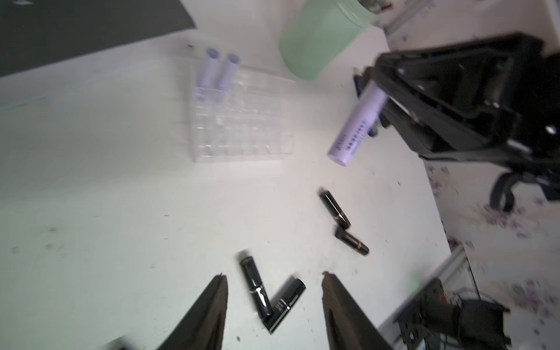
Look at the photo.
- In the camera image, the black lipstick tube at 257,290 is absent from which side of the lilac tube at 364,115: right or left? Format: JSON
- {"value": "right"}
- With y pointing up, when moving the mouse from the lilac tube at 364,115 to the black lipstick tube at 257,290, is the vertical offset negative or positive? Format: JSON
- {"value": "negative"}
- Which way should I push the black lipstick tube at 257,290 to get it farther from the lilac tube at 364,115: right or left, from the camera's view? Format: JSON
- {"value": "left"}
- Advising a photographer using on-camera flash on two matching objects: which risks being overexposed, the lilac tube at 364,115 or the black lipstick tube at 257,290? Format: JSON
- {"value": "the lilac tube"}
